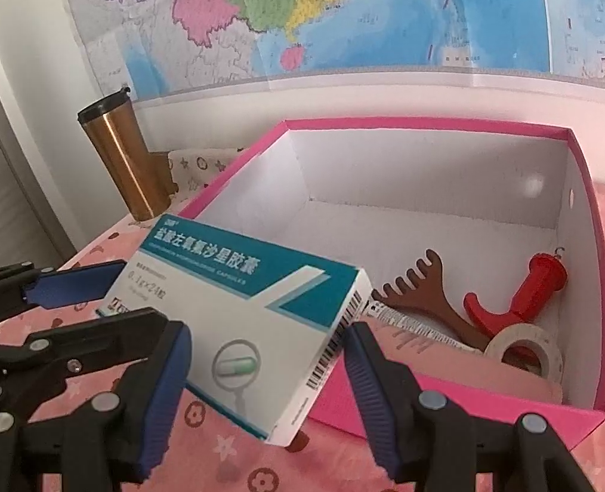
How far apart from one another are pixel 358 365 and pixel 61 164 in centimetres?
130.6

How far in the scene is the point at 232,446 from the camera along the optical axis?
226mm

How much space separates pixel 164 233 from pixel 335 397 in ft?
0.409

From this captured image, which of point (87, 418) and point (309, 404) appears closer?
point (87, 418)

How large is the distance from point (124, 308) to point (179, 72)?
0.454 metres

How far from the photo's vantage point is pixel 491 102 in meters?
0.294

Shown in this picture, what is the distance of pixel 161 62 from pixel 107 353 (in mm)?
525

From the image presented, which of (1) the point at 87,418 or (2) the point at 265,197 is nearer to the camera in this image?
(1) the point at 87,418

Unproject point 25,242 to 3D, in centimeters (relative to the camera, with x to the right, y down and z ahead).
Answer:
(-109.8, -0.7, 116.5)

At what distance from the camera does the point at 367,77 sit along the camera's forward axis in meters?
0.349

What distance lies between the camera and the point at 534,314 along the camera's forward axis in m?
0.227

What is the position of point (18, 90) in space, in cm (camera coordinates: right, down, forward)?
(-100.8, -56.3, 93.6)

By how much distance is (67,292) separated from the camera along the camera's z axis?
0.160 m

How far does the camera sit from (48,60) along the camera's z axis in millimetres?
696

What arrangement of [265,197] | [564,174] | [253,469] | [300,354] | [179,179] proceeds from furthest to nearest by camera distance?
1. [179,179]
2. [265,197]
3. [564,174]
4. [253,469]
5. [300,354]

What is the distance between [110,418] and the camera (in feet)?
0.216

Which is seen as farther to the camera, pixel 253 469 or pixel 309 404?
pixel 253 469

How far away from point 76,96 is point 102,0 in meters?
0.337

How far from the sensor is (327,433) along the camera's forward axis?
8.77 inches

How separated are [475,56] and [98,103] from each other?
478 millimetres

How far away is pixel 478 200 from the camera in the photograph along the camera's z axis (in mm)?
328

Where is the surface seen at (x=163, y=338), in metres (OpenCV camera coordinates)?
(-0.041, 0.028, 0.101)

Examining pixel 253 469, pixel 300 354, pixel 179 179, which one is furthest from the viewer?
pixel 179 179
